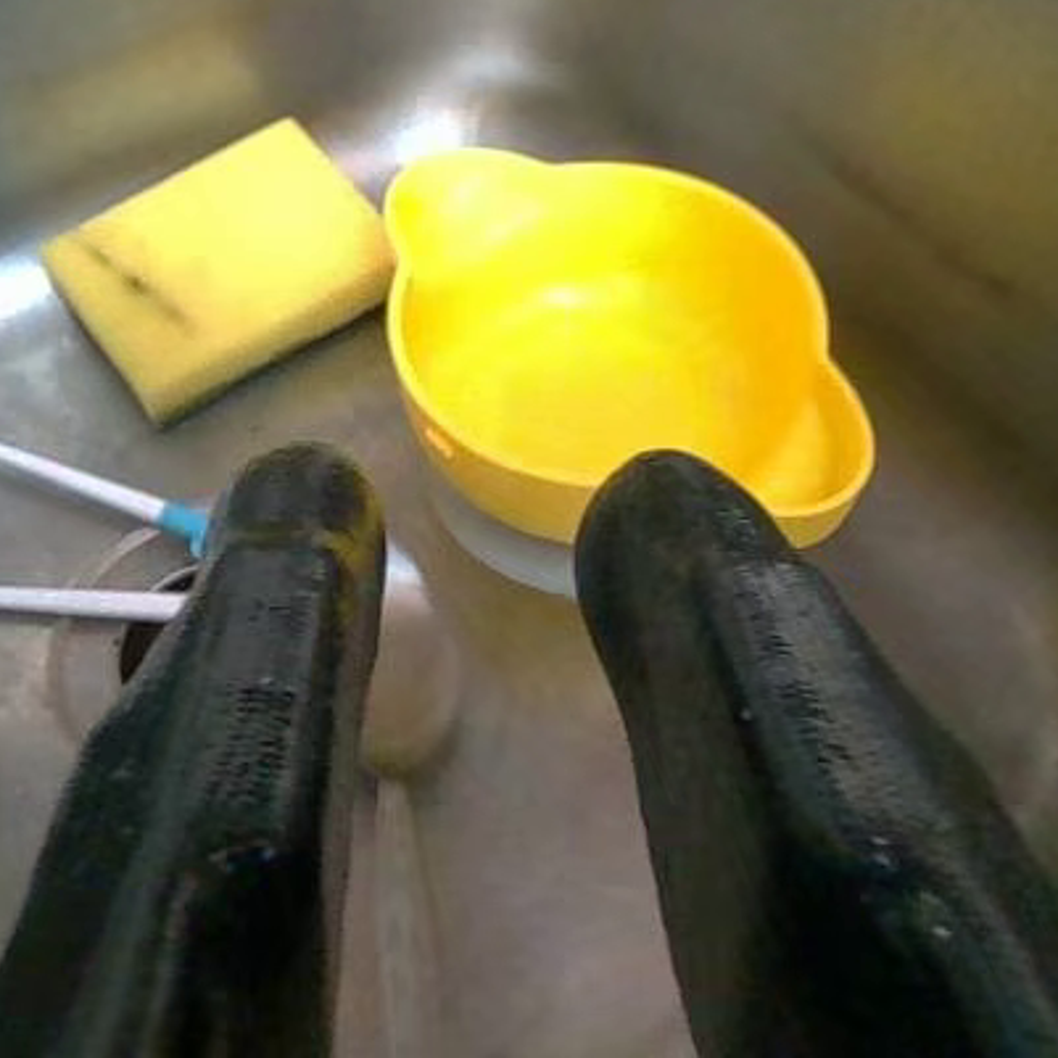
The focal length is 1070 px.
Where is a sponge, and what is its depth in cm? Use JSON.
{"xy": [251, 251], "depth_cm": 30.7}
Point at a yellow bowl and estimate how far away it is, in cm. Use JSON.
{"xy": [597, 312], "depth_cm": 28.1}
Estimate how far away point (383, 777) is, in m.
0.25
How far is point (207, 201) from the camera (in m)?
0.32
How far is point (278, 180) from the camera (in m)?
0.32
